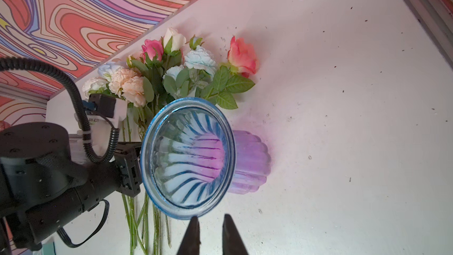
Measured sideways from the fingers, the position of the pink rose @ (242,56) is 7.0 cm right.
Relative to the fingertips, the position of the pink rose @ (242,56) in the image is higher.
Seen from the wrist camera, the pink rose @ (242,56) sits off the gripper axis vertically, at 4.1 cm up.
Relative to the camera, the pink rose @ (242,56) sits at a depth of 33.9 cm.
